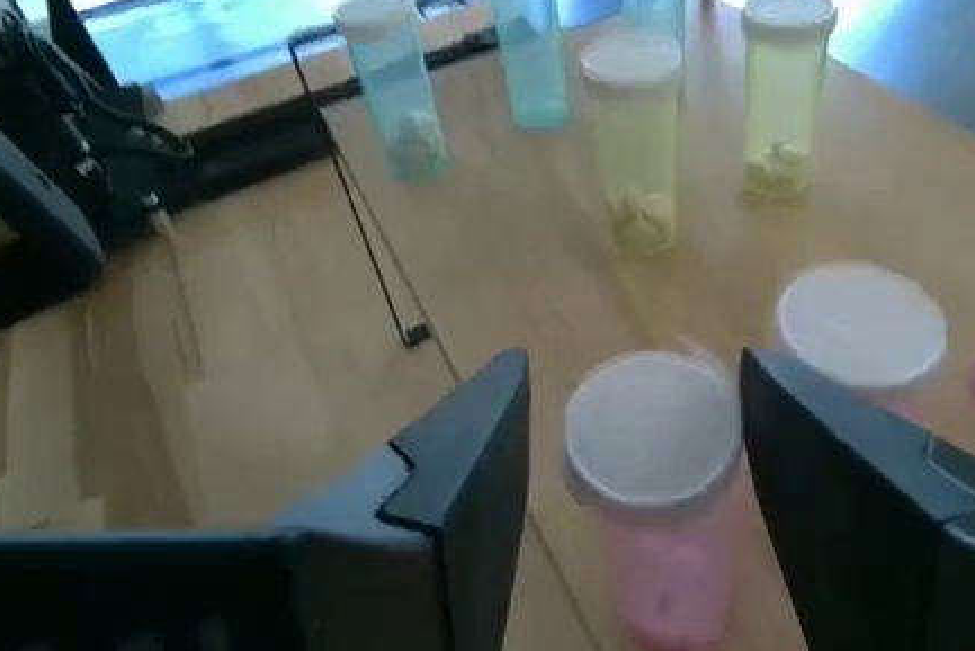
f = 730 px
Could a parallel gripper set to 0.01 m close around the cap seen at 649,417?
No
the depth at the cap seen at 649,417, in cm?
11 cm
